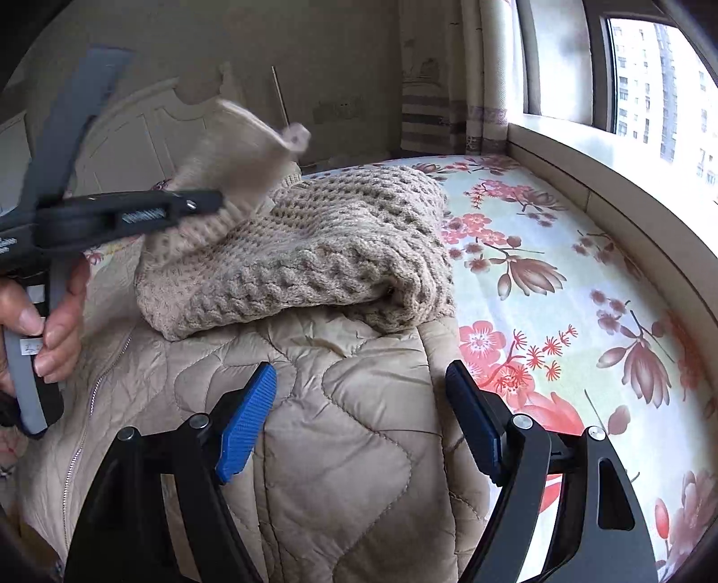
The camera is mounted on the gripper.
**Need to know if the surface at (373, 532) is further from the camera than the surface at (449, 190).**
No.

**Give me the range from the camera to the surface at (271, 379). Reply in plain English.**
I'd estimate 4.5 inches.

**Give the pixel coordinates of the beige quilted jacket.**
(350, 431)

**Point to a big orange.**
I don't see any big orange in this image.

**Out of the floral bedsheet located at (561, 287) and the surface at (523, 191), which is closer in? Reply in plain English.**
Closer: the floral bedsheet located at (561, 287)

